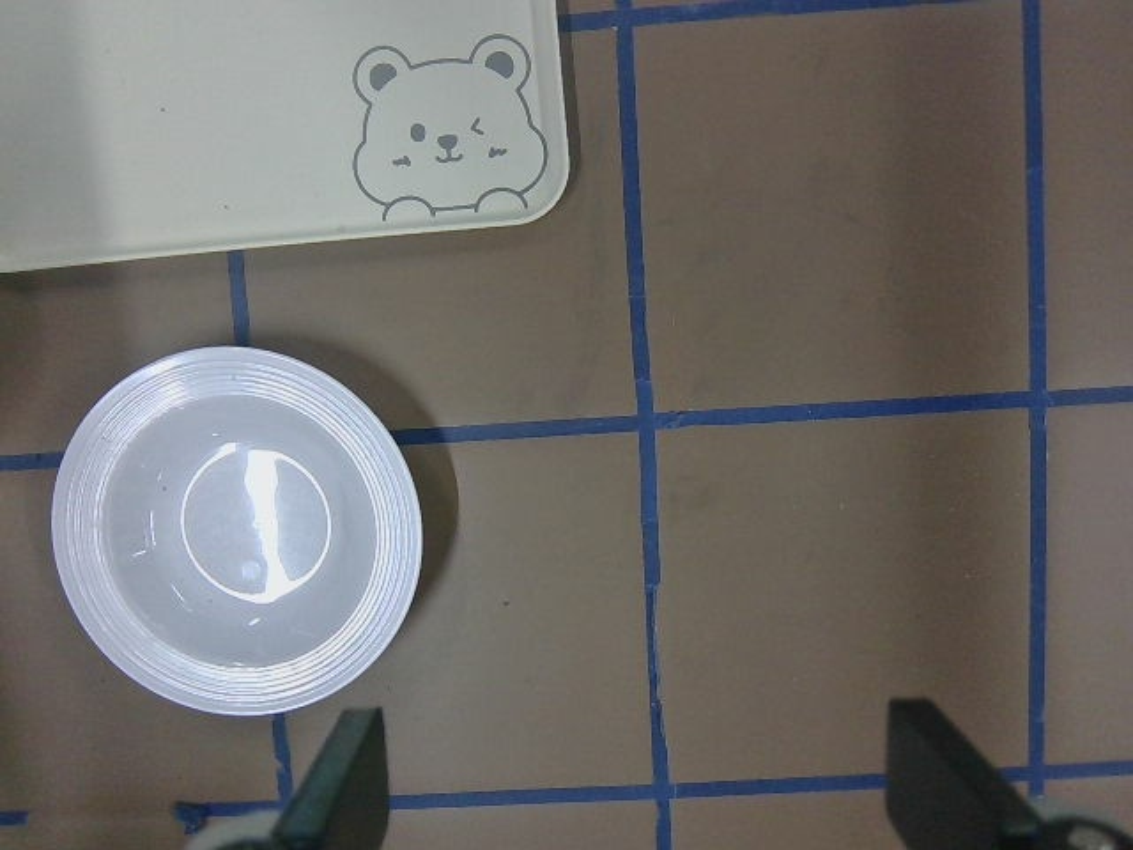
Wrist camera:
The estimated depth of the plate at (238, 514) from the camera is 52 cm.
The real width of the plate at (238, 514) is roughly 22 cm.
